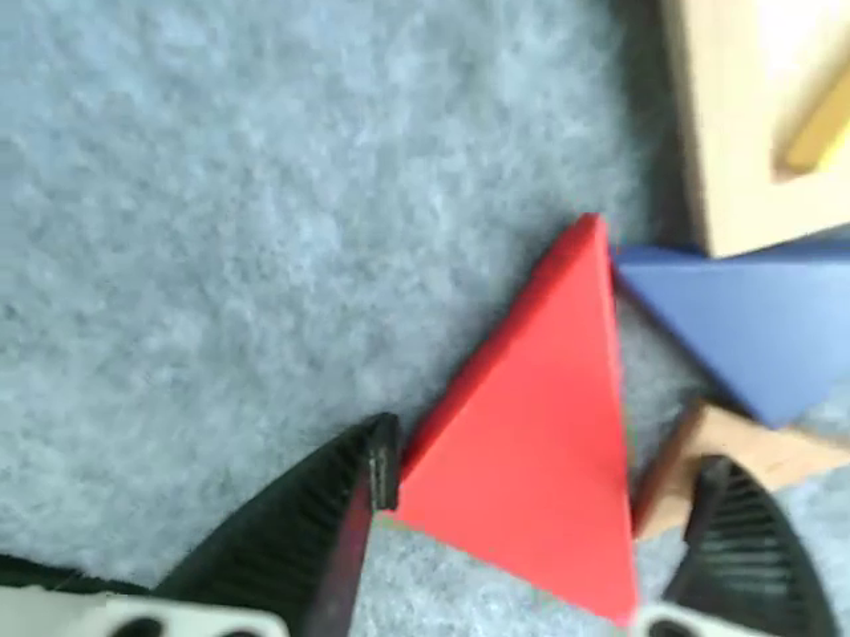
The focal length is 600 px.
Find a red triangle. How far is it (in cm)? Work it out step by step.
Pixel: (514, 465)
Endpoints: (418, 432), (621, 418)
Size in pixels = √((621 − 418)² + (432 − 418)²) = 203 px
Real size ≈ 4.1 cm
Distance = focal length × real size ÷ size in pixels = 600 × 4.1 ÷ 203 = 12.1 cm
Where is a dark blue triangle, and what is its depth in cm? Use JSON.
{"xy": [763, 317], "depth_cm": 10.8}
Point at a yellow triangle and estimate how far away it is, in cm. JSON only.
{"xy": [784, 457], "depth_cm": 12.4}
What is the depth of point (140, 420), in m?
0.127
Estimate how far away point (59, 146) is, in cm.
10.2
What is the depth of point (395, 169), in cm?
10.2
